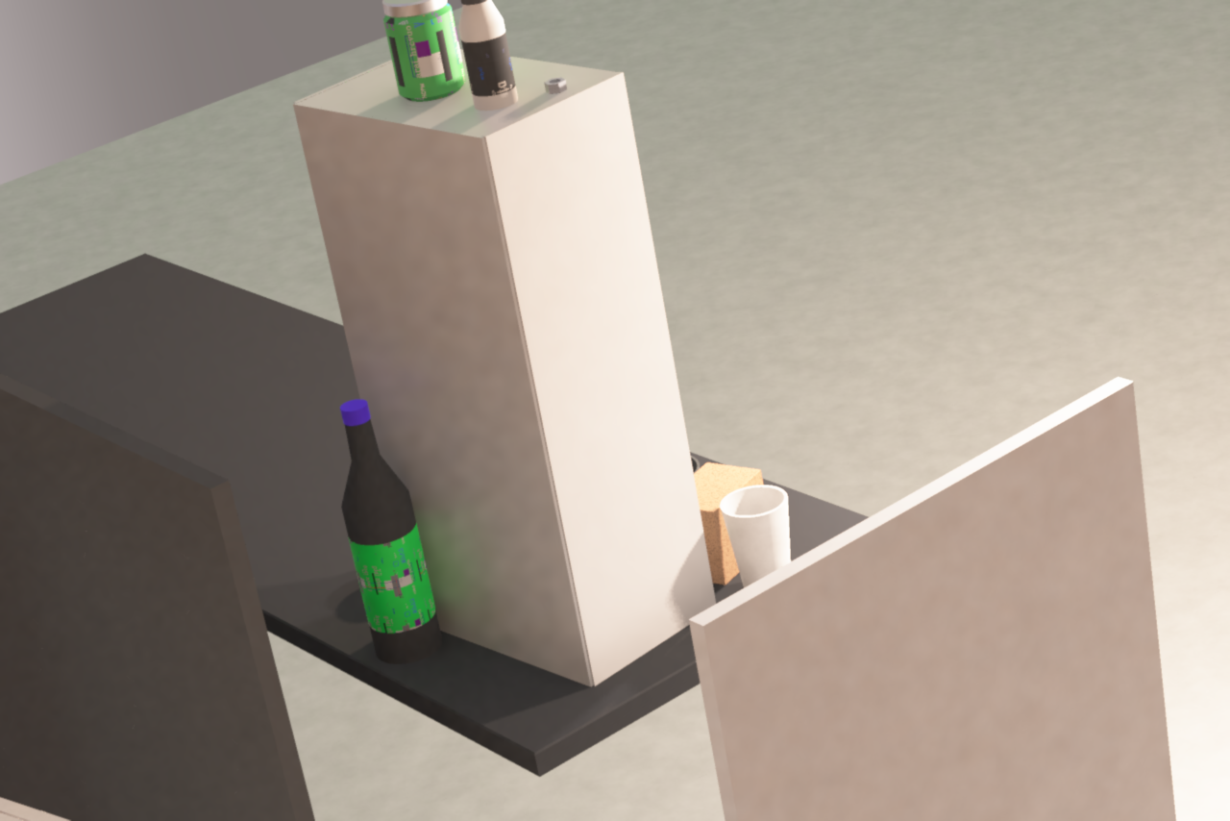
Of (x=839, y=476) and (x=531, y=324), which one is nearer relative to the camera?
(x=531, y=324)

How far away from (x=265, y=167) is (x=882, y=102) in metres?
1.64

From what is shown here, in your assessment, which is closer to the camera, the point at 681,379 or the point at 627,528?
the point at 627,528

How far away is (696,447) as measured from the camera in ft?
17.05

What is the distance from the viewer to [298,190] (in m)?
6.98

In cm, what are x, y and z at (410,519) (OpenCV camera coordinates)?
(-22.3, 11.9, 297.3)

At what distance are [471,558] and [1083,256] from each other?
3.02m

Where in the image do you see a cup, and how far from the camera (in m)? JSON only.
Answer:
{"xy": [757, 530], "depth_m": 2.969}

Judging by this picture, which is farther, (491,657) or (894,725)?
(491,657)

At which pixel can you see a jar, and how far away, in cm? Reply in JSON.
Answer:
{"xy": [424, 48], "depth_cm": 275.7}

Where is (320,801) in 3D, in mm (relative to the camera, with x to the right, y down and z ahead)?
(-461, 611, 4265)

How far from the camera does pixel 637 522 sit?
2.90m

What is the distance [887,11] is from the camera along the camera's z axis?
752.0 centimetres

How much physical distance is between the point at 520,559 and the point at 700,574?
214 millimetres

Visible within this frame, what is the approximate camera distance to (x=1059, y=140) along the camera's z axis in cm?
637.1

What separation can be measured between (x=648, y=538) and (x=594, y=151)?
1.428ft

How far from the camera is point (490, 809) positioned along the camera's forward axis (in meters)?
4.16

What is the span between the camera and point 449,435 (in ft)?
9.52

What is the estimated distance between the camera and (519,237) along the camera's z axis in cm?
270.5
